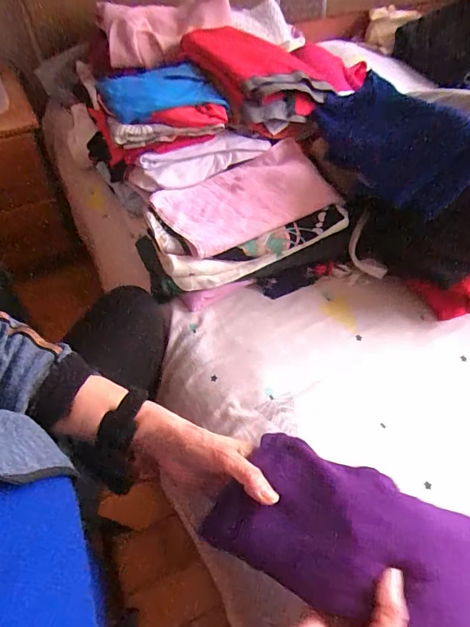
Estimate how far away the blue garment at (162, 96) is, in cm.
73.1
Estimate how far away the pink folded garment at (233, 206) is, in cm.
69.8
